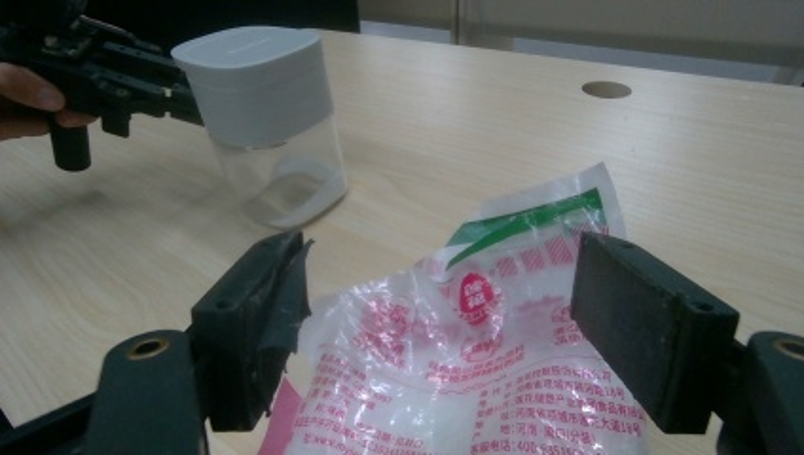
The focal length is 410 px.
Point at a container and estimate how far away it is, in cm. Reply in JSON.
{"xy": [270, 114], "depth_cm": 24.8}
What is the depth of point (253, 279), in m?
0.076
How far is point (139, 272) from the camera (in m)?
0.269
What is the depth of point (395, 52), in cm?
59.1
